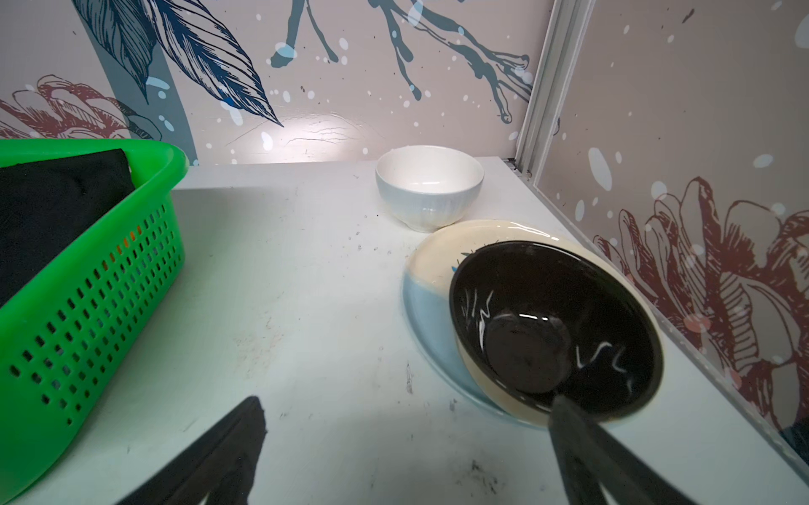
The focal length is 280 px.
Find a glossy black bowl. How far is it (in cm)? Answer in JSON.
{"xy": [554, 323], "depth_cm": 20.5}
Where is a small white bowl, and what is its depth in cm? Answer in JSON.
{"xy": [428, 177], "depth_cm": 37.5}
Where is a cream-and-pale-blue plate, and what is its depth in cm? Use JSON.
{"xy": [434, 261], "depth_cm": 28.3}
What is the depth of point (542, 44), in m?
0.457
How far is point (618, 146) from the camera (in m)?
0.353
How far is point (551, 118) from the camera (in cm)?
46.7
